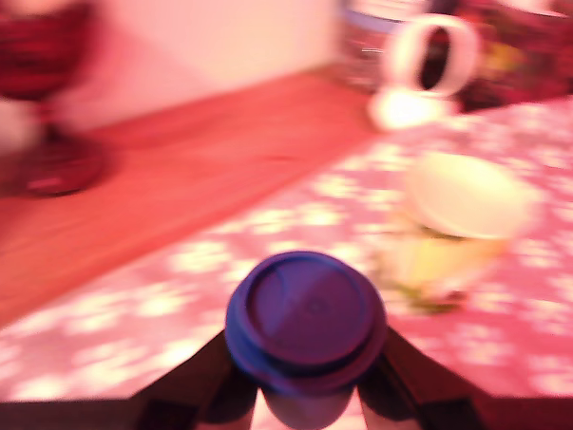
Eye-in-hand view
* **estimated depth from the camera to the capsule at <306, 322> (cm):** 8.3
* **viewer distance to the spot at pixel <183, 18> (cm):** 47.4
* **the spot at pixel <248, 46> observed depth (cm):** 54.8
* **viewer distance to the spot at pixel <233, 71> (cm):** 55.3
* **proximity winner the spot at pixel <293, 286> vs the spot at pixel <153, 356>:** spot at pixel <293, 286>
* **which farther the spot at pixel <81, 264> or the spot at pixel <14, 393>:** spot at pixel <81, 264>
